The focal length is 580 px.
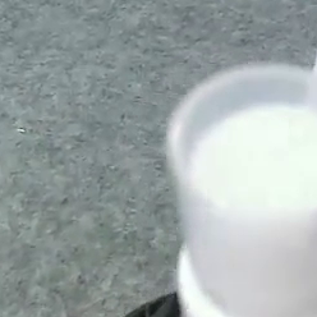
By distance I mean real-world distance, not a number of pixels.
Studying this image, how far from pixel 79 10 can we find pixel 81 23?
12mm

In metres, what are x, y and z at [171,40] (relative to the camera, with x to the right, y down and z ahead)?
(0.009, -0.074, 0.375)

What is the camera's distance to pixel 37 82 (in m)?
0.382

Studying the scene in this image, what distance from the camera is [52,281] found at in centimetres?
29.1

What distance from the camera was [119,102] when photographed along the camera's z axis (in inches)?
14.11

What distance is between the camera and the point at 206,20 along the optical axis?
379 millimetres

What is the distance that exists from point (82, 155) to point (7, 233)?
2.36 inches

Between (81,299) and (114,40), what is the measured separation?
0.178 meters

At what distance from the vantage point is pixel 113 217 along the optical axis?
12.20 inches

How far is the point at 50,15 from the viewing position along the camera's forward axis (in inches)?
16.20

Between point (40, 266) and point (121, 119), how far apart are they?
0.329 feet

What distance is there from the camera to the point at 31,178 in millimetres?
340

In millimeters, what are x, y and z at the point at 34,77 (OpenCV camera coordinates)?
(-77, -50, 385)

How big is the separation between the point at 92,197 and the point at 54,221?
24mm

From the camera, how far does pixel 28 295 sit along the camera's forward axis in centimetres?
28.9

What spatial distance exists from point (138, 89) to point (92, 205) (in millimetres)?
81

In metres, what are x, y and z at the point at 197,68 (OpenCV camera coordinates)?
(0.024, -0.055, 0.358)

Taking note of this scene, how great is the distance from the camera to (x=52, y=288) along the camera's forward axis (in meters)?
0.289
